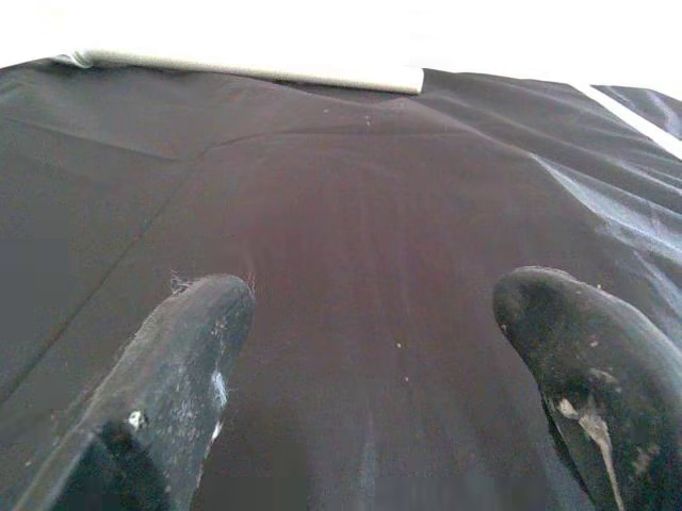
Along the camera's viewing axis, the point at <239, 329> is 8.9 cm out.
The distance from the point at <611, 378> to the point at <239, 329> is 6.6 cm.
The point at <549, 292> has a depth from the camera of 8.5 cm.
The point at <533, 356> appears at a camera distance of 8.6 cm.
